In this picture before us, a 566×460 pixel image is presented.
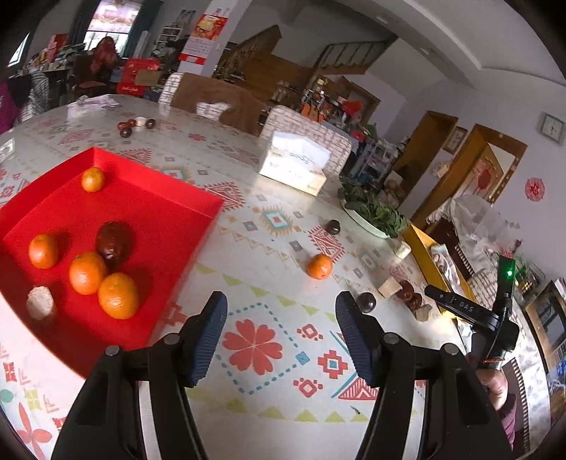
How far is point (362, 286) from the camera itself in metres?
0.302

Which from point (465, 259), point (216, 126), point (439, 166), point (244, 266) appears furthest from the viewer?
point (439, 166)

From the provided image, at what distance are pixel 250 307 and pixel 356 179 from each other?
13.043ft

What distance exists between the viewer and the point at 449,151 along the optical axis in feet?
6.984

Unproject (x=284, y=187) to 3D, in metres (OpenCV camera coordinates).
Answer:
(0.005, -0.105, 0.435)

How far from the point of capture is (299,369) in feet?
0.553

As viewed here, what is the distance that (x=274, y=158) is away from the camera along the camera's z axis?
399 millimetres

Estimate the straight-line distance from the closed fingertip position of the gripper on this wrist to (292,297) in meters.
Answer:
0.104

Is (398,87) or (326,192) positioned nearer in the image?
(326,192)

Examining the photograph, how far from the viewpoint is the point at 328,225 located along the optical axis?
0.367m

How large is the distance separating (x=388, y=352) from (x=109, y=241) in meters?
0.203

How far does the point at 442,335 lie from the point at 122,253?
0.495 m

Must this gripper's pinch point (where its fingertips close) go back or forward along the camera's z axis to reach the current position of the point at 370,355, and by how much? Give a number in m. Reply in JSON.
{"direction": "back", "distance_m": 0.064}

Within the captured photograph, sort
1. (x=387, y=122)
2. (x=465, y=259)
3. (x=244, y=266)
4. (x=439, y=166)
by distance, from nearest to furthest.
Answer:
(x=244, y=266) < (x=465, y=259) < (x=439, y=166) < (x=387, y=122)

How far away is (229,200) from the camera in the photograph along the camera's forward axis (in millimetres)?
313

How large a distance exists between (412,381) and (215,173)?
1.244ft

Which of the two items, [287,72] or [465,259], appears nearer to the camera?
[465,259]

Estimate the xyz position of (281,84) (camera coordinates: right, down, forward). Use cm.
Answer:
(-0.5, -256.0, 297.3)

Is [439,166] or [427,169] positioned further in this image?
[427,169]

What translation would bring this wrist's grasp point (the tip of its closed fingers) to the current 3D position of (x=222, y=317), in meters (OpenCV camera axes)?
(-0.030, 0.005, -0.028)

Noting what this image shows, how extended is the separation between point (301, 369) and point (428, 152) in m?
3.684

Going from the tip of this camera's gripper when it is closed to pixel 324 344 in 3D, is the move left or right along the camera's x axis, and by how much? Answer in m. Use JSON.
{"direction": "right", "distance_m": 0.043}

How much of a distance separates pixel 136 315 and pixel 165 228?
10.7 centimetres

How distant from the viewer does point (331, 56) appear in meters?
3.218

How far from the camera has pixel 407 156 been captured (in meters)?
3.144

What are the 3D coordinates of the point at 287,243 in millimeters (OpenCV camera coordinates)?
(7, 7, 298)

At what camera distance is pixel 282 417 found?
0.128 m
